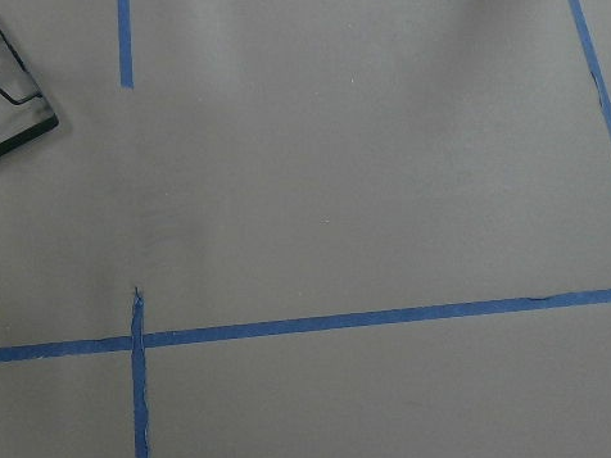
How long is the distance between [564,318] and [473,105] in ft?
0.613

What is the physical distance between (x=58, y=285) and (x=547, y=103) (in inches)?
16.52

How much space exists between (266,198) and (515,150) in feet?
0.684

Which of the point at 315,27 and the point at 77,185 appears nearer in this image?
the point at 77,185

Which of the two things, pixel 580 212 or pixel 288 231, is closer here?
pixel 288 231

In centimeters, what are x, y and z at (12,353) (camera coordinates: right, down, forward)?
(-20.5, 8.7, 40.5)

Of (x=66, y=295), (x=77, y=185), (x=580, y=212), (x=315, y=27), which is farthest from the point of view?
(x=315, y=27)

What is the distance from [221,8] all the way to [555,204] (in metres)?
0.320

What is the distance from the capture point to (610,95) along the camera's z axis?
527 millimetres

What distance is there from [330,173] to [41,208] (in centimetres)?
22.2

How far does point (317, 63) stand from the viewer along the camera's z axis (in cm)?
50.8

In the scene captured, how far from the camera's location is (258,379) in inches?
16.44

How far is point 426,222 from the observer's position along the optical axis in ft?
1.543

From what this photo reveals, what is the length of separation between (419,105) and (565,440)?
28.0 cm

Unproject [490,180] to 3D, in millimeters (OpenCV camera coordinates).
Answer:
(148, -39, 488)

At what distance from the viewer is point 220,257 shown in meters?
0.444

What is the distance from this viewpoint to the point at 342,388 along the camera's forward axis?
1.384 feet

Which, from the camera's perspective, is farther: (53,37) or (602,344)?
(53,37)

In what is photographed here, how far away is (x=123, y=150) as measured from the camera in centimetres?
46.4

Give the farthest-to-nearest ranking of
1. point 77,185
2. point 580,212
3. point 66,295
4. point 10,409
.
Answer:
point 580,212 > point 77,185 > point 66,295 > point 10,409

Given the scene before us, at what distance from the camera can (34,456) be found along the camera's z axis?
384 mm

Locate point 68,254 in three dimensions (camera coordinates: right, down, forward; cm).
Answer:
(-17.4, 1.9, 43.2)

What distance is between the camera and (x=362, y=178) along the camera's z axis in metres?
0.477
